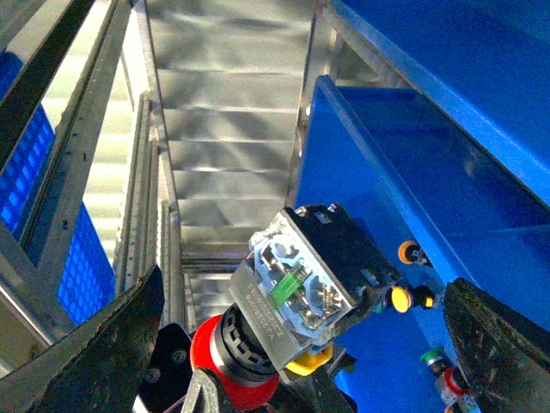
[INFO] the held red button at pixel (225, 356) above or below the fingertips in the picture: below
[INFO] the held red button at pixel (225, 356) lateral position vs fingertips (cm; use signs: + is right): -3.4
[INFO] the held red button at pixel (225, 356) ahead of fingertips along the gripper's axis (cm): 4.2
